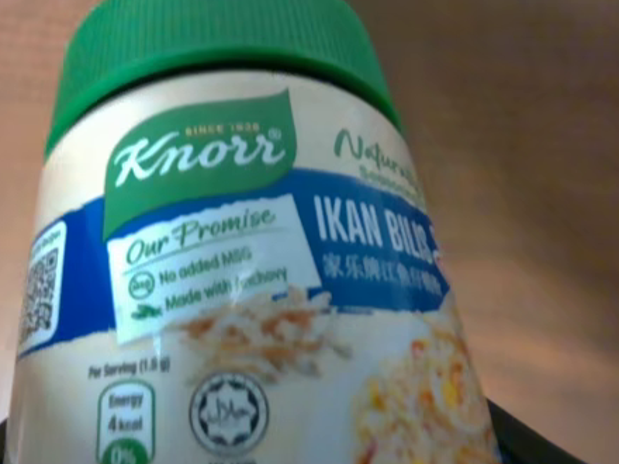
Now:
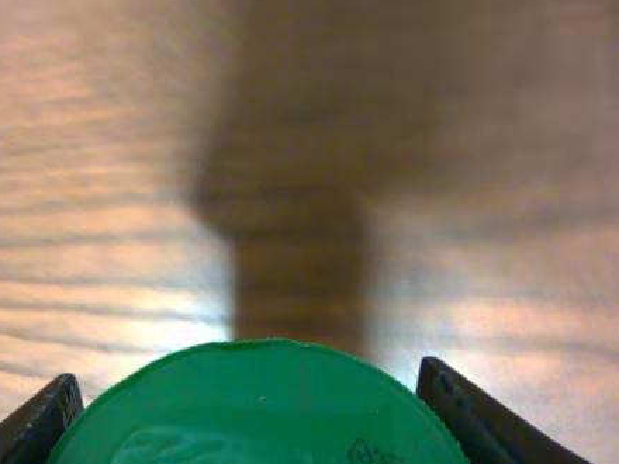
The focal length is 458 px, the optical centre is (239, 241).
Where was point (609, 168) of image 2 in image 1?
[494, 210]
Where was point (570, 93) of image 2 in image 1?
[478, 151]
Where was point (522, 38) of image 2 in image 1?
[454, 105]
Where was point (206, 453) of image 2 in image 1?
moved
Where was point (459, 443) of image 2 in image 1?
on the gripper
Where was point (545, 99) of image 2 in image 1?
[462, 151]
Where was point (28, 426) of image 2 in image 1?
on the gripper
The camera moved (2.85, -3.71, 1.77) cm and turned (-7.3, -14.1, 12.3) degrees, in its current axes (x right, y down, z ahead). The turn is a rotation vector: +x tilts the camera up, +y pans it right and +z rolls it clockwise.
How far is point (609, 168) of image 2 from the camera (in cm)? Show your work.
Same point in image 1: (494, 210)
Lens distortion: small
Corrected for the turn = (494, 210) rotated by (7.3, 14.1, -12.3) degrees = (655, 58)
Disparity in y = 58 - 168 = -110 px
Pixels from centre = 58 - 241 = -183 px
Depth = (focal length * move down - pixels from centre * move ahead) / disparity = (458 * (-3.71) - (-183) * 1.77) / (-110) = (-1699.18 - (-323.91)) / (-110) = -1375.27 / (-110) = 12.5 cm
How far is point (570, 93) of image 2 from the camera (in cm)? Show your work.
Same point in image 1: (478, 151)
Lens distortion: small
Corrected for the turn = (478, 151) rotated by (7.3, 14.1, -12.3) degrees = (622, -10)
Disparity in y = -10 - 93 = -103 px
Pixels from centre = -10 - 241 = -251 px
Depth = (focal length * move down - pixels from centre * move ahead) / disparity = (458 * (-3.71) - (-251) * 1.77) / (-103) = (-1699.18 - (-444.27)) / (-103) = -1254.91 / (-103) = 12.2 cm
